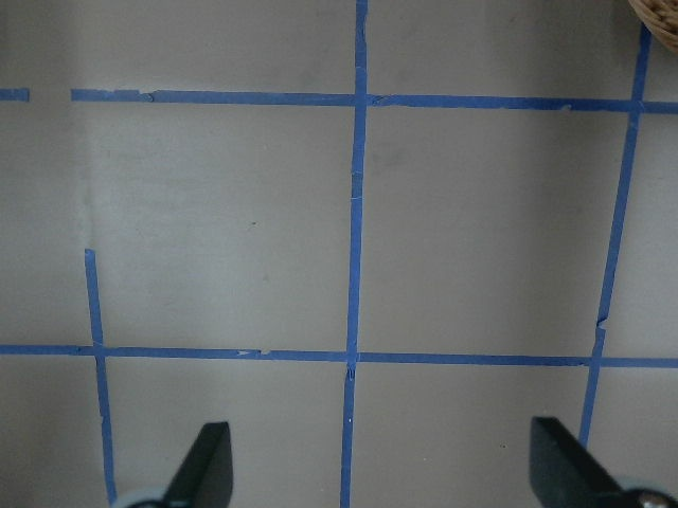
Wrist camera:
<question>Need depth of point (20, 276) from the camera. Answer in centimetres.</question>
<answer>Looks like 46.1 centimetres.</answer>
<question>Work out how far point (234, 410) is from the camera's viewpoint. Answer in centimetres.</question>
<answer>Its depth is about 49.2 centimetres.</answer>
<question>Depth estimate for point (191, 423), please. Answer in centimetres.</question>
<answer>Roughly 49.6 centimetres.</answer>
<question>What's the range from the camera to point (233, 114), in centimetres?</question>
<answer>42.3 centimetres from the camera.</answer>
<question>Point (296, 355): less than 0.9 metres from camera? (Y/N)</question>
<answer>Y</answer>
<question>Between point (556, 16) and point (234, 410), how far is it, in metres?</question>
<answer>I get 0.459 metres.</answer>
